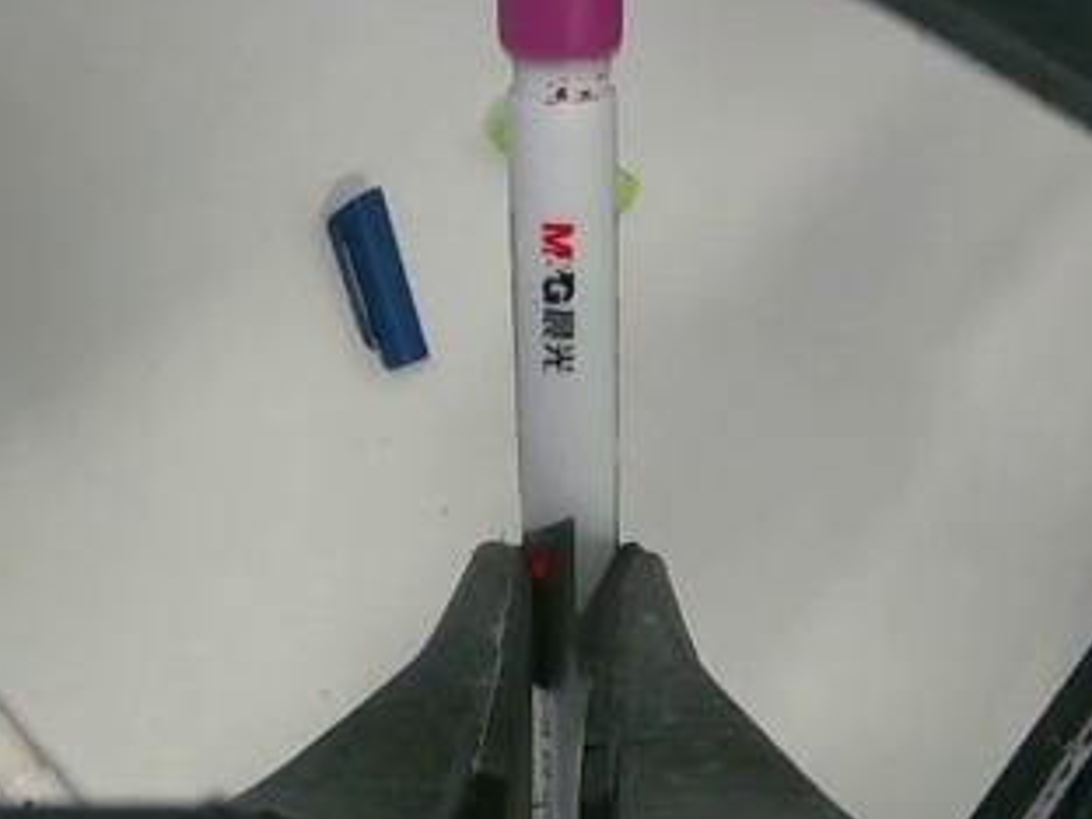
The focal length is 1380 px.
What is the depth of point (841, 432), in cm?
41.4
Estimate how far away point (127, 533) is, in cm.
28.0
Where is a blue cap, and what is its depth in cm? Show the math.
Position in the image: (358, 225)
Edge pixels: (352, 202), (404, 365)
Size in the image = sqrt((404 - 352)**2 + (365 - 202)**2) = 171 px
Physical size ~ 3.9 cm
Distance from the camera = focal length * physical size / size in the image = 1380 * 3.9 / 171 = 31.5 cm
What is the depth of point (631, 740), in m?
0.092
